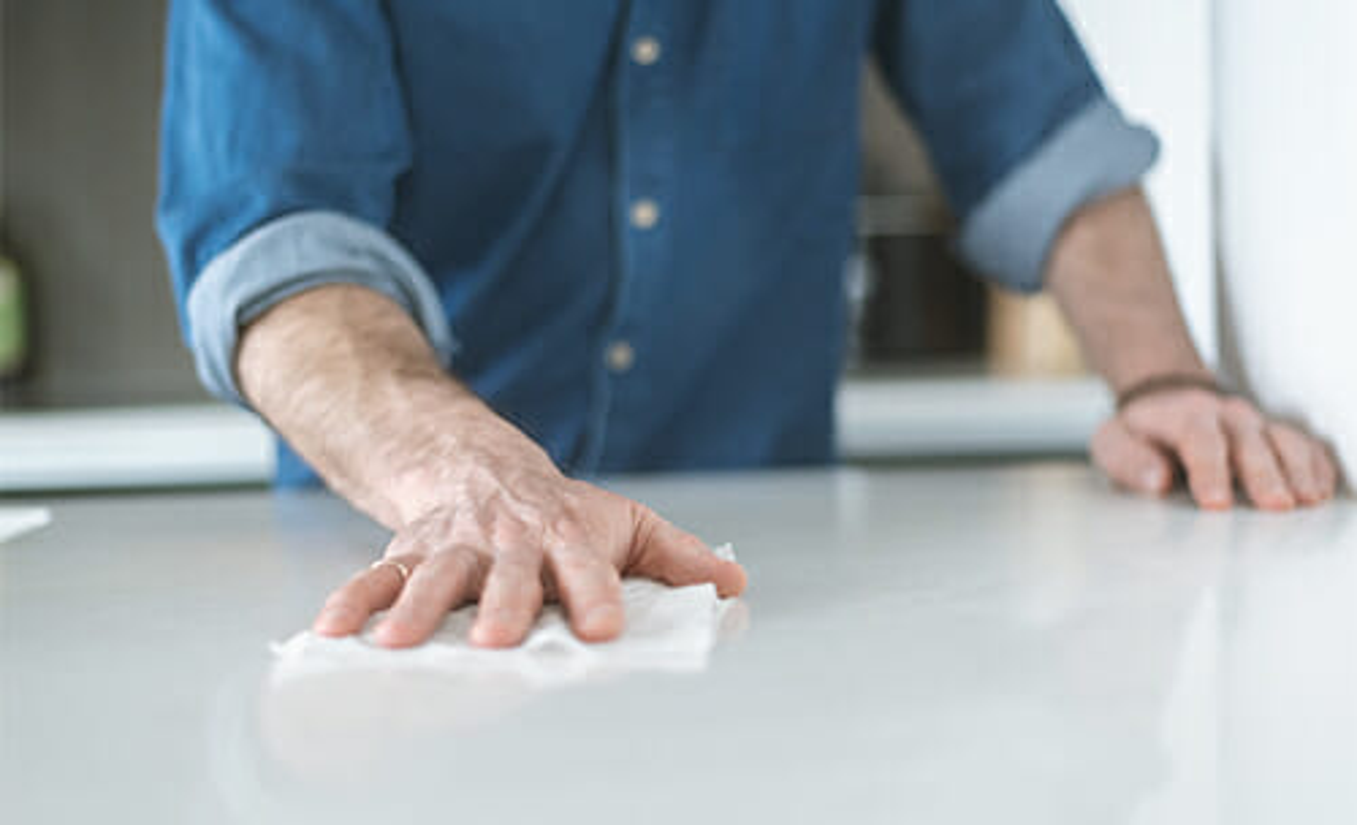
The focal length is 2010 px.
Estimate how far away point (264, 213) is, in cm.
133.2
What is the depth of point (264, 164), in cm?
137.2
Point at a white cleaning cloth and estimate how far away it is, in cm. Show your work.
Pixel: (546, 644)
Opposite edges: (275, 671), (720, 622)
Apparent span = sqrt((720 - 275)**2 + (671 - 622)**2) = 448 px
Real span ~ 21.0 cm
Distance from the camera = focal length * real span / apparent span = 2010 * 21.0 / 448 = 94.2 cm
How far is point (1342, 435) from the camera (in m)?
1.41
